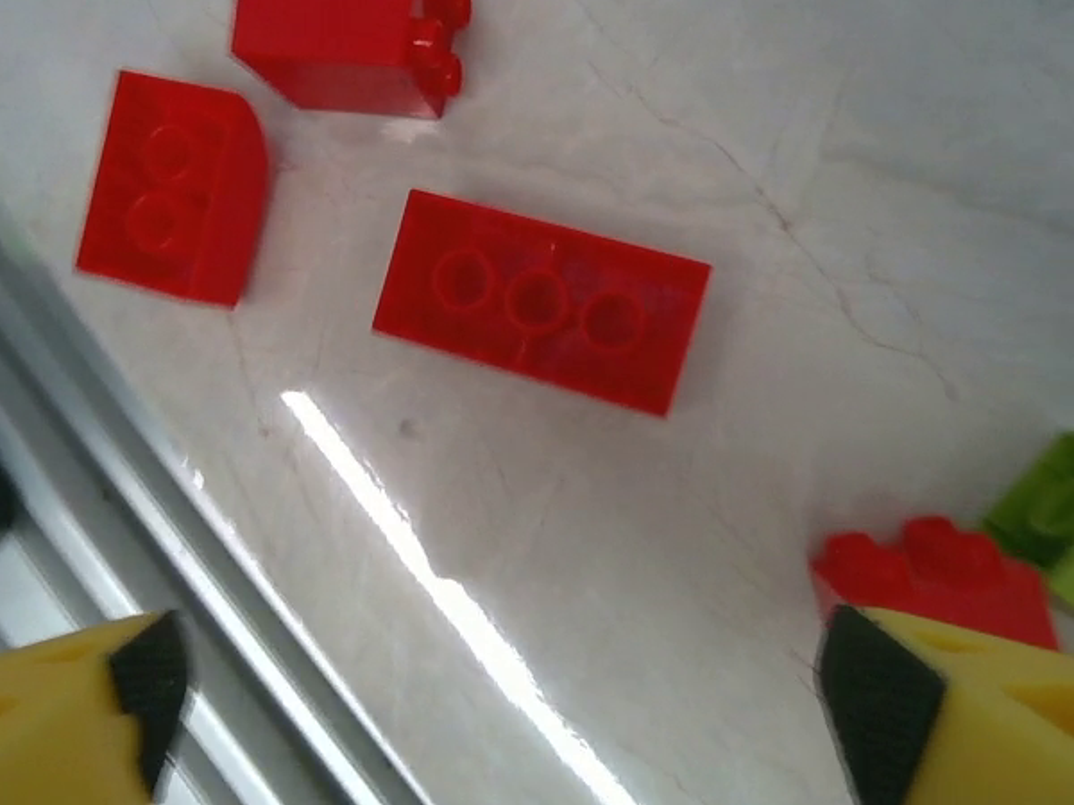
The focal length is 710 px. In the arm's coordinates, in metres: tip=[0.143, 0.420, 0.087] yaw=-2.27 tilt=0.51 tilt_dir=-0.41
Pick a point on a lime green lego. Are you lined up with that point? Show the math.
Lime green lego: pixel (1028, 523)
Spot straight below the gripper: (551, 540)
Error right in the picture ~ 0.096 m
Error up in the picture ~ 0.007 m
Picture right, in the arm's axes = (cos(yaw), sin(yaw)) = (cos(-2.27), sin(-2.27)) = (-0.644, -0.765)
Picture up, in the arm's axes = (-sin(yaw), cos(yaw)) = (0.765, -0.644)
Move = error right * picture right + error up * picture up = 0.096 * (-0.644, -0.765) + 0.007 * (0.765, -0.644) = (-0.056, -0.078) m
Goal = tip + move = (0.143, 0.420) + (-0.056, -0.078) = (0.087, 0.342) m
Length of the move = sqrt((-0.056)**2 + (-0.078)**2) = 0.096 m
Lined up (within 0.02 m)? 0.096 >= 0.02, so no
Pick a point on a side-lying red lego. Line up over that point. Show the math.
Side-lying red lego: pixel (944, 573)
Spot straight below the gripper: (551, 540)
Error right in the picture ~ 0.074 m
Error up in the picture ~ 0.001 m
Picture right, in the arm's axes = (cos(yaw), sin(yaw)) = (cos(-2.27), sin(-2.27)) = (-0.644, -0.765)
Picture up, in the arm's axes = (-sin(yaw), cos(yaw)) = (0.765, -0.644)
Move = error right * picture right + error up * picture up = 0.074 * (-0.644, -0.765) + 0.001 * (0.765, -0.644) = (-0.047, -0.057) m
Goal = tip + move = (0.143, 0.420) + (-0.047, -0.057) = (0.096, 0.363) m
Length of the move = sqrt((-0.047)**2 + (-0.057)**2) = 0.074 m
Lined up to begin with (within 0.02 m)? 0.074 >= 0.02, so no
